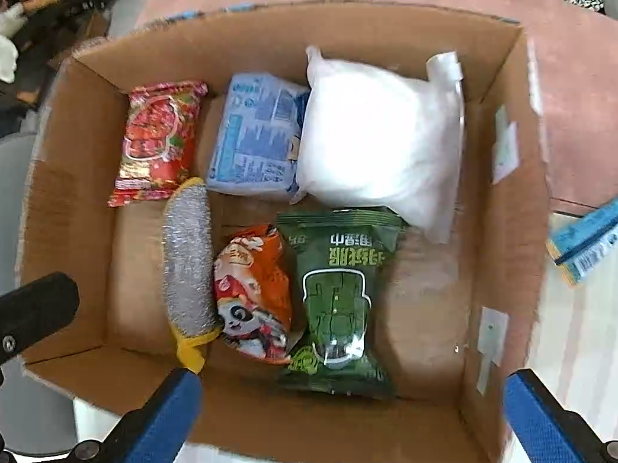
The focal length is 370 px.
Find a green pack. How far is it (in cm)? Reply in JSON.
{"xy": [339, 294], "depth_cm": 22.4}
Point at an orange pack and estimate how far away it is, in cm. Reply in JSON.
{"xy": [253, 294], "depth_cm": 22.6}
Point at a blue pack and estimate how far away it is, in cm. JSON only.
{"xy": [259, 140], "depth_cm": 24.9}
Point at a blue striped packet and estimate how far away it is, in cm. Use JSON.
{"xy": [611, 223], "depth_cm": 23.4}
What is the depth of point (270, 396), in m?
0.240
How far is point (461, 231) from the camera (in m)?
0.259
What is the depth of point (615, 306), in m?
0.252
